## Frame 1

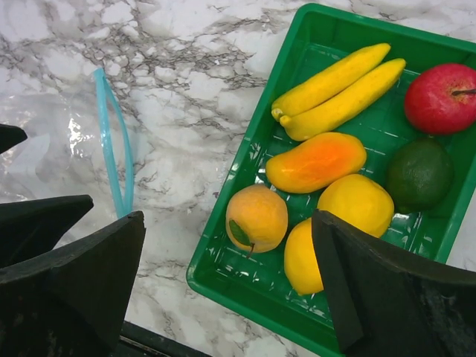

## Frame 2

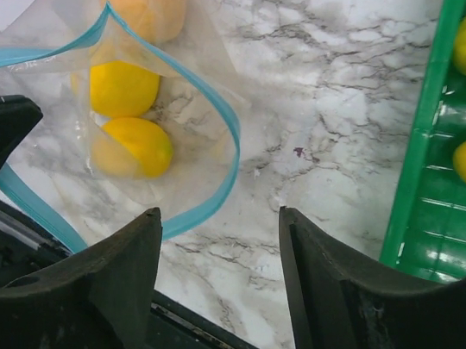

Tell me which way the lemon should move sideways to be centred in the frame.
right
